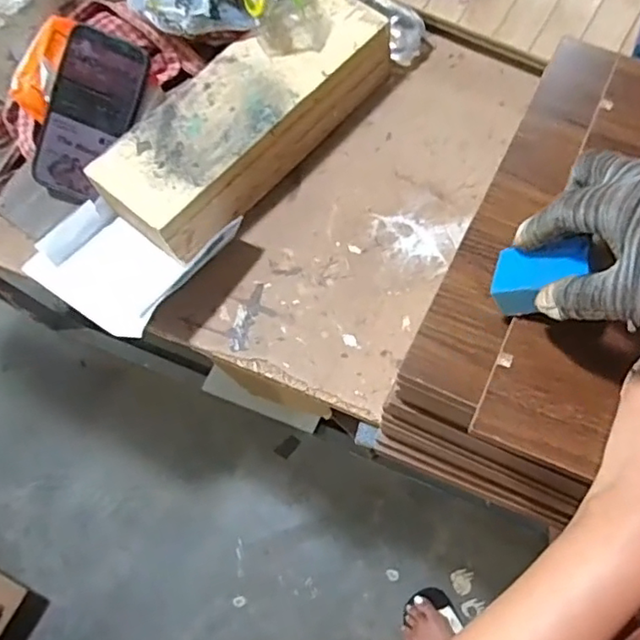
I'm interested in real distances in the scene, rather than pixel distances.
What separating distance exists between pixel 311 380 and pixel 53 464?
1.197 metres

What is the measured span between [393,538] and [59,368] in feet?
3.148

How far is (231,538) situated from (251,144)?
1.045 m

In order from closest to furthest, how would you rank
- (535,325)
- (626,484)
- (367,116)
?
(626,484) → (535,325) → (367,116)

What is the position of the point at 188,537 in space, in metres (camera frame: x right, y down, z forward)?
(-0.302, 0.513, 1.412)

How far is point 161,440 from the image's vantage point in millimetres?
1516

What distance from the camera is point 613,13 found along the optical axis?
2.242 feet

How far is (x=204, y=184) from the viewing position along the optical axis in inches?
23.90

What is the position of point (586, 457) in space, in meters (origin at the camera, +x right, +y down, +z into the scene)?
(0.155, 0.080, 0.326)

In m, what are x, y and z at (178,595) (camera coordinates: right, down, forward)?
(-0.319, 0.634, 1.369)

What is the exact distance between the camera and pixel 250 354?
0.600m

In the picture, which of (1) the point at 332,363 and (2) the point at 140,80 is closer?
(1) the point at 332,363

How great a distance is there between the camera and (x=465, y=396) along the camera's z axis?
14.69 inches

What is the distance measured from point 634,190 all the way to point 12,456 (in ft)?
5.322

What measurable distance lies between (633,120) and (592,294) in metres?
0.213

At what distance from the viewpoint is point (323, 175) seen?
0.695 m

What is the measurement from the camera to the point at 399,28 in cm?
72.1

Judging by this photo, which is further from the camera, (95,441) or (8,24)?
(95,441)

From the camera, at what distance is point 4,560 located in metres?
1.436

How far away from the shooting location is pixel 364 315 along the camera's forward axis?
24.05 inches

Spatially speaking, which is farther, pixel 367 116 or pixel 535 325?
pixel 367 116

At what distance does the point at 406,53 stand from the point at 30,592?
1.342m

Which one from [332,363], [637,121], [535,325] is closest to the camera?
[535,325]
